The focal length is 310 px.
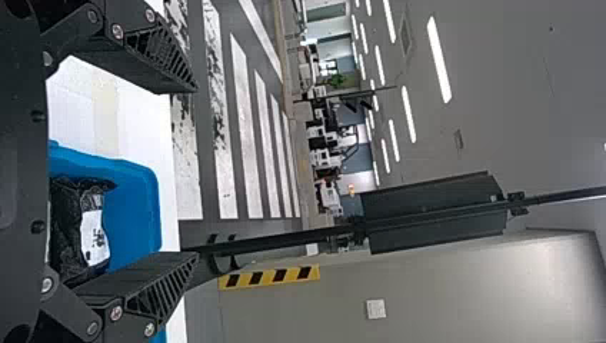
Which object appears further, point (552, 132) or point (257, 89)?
point (257, 89)

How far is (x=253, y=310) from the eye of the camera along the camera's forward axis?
7.547 ft

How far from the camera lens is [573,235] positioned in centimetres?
211.7

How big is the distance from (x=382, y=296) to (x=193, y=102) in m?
2.062

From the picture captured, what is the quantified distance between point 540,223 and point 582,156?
83.5cm

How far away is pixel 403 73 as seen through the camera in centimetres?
659.7

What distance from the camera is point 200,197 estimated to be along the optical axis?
2335 millimetres

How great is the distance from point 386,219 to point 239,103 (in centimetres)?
258.2

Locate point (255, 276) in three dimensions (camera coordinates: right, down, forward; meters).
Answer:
(-0.399, 0.806, 2.342)

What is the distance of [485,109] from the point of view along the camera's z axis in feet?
11.115

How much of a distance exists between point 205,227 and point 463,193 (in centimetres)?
177.0

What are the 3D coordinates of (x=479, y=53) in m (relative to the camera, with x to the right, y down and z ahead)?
(1.844, -1.254, 3.308)

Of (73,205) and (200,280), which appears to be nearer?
(73,205)

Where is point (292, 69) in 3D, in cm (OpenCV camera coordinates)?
(-39.0, -253.1, 777.6)

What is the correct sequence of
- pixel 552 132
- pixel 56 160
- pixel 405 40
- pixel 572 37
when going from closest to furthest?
pixel 56 160 < pixel 572 37 < pixel 552 132 < pixel 405 40

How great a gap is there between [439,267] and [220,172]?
1.946m

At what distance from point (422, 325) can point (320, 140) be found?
260.23 inches

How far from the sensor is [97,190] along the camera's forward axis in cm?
38.5

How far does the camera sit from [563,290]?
2.059 metres

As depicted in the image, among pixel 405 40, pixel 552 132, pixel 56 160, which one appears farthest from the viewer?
pixel 405 40

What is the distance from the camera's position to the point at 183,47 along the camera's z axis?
7.987 feet

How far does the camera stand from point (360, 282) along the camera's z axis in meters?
2.241
